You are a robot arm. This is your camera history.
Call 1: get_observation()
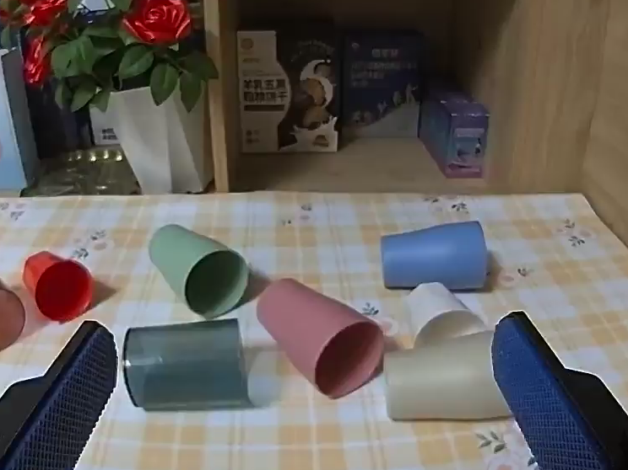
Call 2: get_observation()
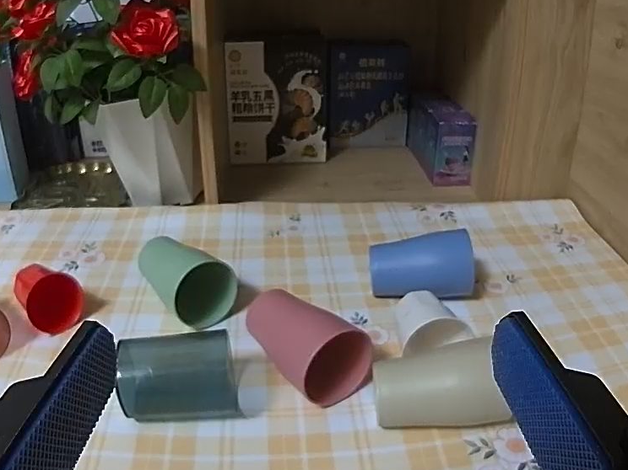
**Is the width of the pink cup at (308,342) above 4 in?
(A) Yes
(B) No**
(B) No

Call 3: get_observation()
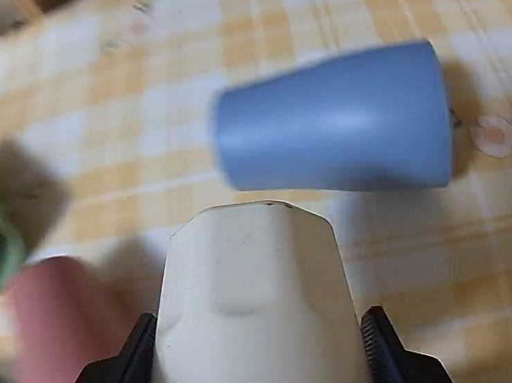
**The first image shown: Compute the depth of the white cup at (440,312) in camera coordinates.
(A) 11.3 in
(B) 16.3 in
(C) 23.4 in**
(B) 16.3 in

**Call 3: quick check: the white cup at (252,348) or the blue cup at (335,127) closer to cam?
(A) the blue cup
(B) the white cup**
(B) the white cup

